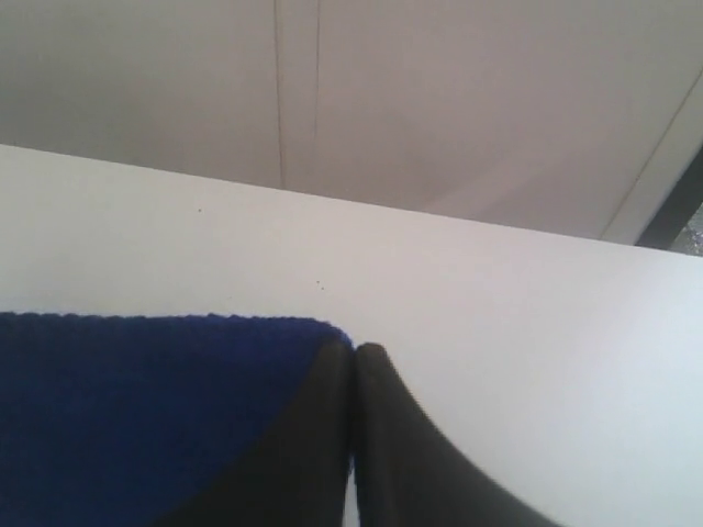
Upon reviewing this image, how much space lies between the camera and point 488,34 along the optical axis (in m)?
0.72

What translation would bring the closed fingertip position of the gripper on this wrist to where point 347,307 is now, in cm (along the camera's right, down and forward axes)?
(-0.1, 1.5, 25.3)

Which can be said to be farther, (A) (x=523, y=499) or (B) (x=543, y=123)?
(B) (x=543, y=123)

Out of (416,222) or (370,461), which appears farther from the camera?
(416,222)

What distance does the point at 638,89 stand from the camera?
766 mm

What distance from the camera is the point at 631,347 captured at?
36.8 cm

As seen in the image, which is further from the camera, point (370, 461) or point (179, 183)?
point (179, 183)

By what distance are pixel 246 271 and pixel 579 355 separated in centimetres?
23.4

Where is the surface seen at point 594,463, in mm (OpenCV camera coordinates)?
(139, 128, 312)

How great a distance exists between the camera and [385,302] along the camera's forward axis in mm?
378

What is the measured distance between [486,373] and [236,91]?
0.64 m

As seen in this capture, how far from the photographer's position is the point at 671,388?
349 millimetres

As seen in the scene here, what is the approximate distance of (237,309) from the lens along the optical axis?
36.6cm

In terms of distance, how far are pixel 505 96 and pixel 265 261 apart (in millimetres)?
531

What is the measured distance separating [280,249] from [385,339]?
0.350 feet

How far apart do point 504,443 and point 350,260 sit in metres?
0.16

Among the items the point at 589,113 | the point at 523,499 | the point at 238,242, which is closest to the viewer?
the point at 523,499

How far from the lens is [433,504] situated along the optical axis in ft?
0.21

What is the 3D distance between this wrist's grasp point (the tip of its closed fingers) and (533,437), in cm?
24.2

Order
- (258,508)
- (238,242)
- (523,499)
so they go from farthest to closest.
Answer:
(238,242), (523,499), (258,508)

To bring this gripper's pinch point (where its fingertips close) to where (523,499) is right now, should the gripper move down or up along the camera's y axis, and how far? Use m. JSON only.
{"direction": "down", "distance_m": 0.108}

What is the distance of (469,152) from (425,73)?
0.507ft

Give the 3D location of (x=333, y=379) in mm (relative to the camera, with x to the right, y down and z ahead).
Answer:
(-3, 25, 97)

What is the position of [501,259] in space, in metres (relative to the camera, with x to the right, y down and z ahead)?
(0.115, 0.015, 0.414)

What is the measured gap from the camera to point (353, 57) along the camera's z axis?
76.3 cm

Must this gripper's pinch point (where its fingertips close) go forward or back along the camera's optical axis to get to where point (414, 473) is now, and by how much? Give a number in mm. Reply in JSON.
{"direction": "back", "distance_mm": 50}

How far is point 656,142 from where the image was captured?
0.82 meters
